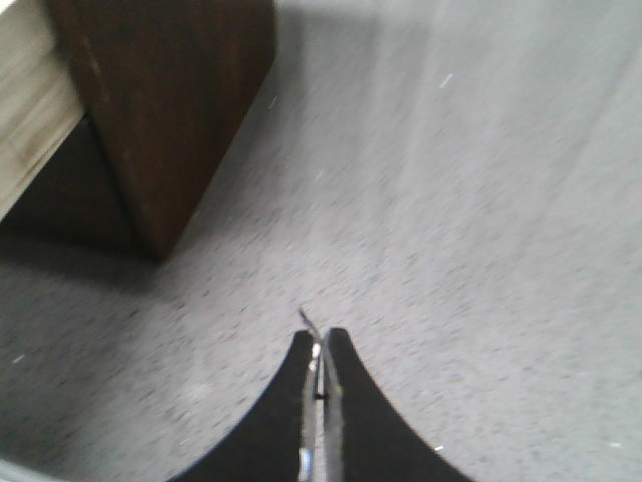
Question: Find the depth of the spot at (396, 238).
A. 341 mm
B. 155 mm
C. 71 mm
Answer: A

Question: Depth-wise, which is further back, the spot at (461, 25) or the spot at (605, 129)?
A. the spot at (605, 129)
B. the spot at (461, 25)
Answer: B

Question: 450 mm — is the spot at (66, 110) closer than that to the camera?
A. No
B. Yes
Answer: B

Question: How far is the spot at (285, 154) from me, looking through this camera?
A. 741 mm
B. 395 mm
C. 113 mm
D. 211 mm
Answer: B

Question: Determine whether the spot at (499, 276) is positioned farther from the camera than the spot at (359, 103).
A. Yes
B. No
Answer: B

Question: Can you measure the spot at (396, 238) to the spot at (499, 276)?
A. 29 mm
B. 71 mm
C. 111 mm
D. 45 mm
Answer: B

